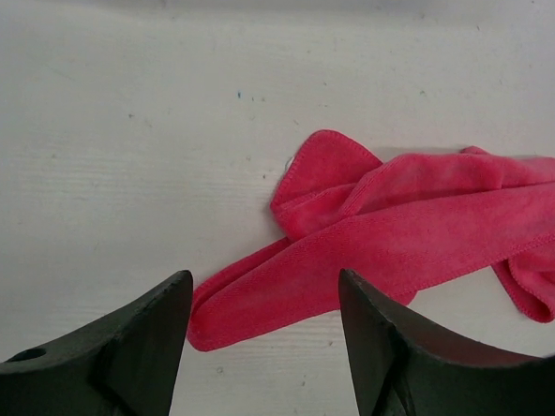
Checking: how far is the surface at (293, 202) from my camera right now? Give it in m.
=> Around 0.265 m.
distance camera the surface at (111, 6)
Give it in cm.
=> Around 25.3 cm.
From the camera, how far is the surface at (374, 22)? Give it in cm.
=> Around 30.2 cm.
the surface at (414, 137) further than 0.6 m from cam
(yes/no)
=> No.
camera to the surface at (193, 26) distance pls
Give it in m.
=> Around 0.266 m.
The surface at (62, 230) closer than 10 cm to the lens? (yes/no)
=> No.
